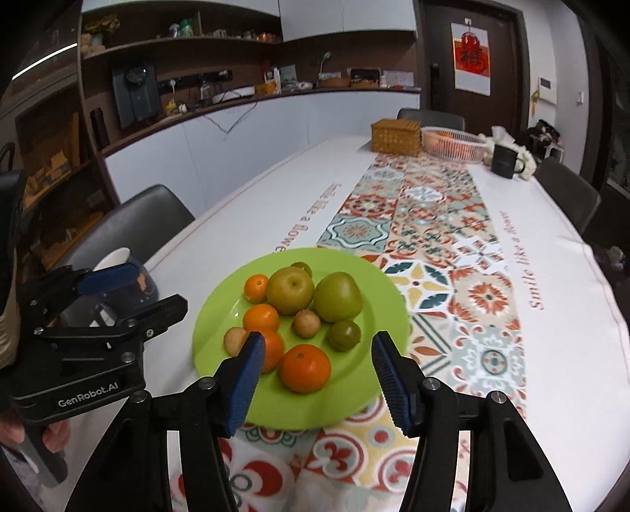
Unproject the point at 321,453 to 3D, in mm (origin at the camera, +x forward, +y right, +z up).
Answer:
(151, 2, -143)

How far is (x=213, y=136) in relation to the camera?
3.142 ft

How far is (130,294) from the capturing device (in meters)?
0.238

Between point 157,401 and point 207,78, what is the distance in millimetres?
1821

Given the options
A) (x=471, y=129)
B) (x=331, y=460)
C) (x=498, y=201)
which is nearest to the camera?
(x=331, y=460)

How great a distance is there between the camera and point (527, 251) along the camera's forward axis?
29.7 cm

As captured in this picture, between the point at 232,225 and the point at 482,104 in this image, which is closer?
the point at 232,225

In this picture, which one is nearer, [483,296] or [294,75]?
[483,296]

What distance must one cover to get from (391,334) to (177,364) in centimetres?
22.6

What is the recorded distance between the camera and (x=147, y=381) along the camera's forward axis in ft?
0.664

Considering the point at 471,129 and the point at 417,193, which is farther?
the point at 471,129

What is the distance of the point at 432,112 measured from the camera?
3.113ft

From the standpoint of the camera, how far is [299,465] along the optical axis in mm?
144

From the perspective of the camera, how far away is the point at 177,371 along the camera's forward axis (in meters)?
0.214

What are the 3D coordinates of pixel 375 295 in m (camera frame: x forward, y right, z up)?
(0.250, 0.059, -0.026)

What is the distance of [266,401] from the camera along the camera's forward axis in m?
0.175

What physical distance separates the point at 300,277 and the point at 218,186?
3.516ft

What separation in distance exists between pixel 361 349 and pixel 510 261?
0.910ft

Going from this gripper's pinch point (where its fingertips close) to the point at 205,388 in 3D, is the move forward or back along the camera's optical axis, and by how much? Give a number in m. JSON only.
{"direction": "back", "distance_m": 0.056}

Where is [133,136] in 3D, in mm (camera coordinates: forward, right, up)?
(598, -687, 498)

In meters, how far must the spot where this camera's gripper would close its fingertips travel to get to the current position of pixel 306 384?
0.068

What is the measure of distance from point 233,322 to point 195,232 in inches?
10.74

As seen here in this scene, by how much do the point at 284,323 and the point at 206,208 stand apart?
102.1cm

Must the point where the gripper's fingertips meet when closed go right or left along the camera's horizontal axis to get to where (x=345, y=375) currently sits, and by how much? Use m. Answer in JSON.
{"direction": "right", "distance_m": 0.021}

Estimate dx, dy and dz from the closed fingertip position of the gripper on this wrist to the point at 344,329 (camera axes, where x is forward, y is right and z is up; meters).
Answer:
(0.080, 0.022, -0.015)

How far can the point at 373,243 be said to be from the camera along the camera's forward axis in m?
0.344

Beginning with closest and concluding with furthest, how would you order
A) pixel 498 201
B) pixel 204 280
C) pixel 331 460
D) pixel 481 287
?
pixel 331 460 → pixel 481 287 → pixel 204 280 → pixel 498 201
